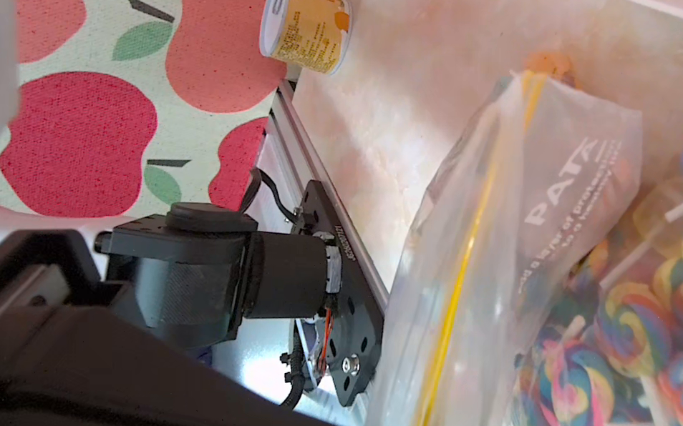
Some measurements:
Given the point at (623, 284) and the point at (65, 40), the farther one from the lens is the point at (65, 40).
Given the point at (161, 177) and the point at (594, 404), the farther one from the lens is the point at (161, 177).
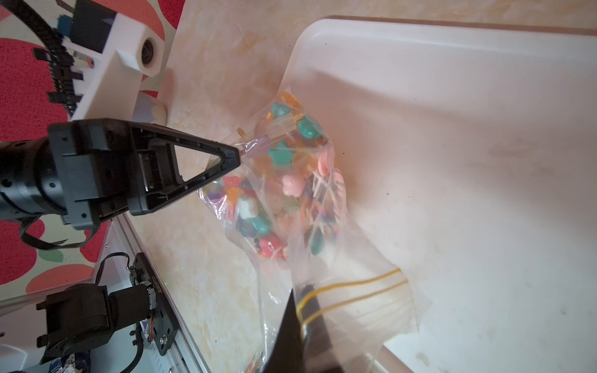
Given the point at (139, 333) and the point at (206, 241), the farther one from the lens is the point at (139, 333).
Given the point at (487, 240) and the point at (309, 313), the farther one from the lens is the point at (487, 240).
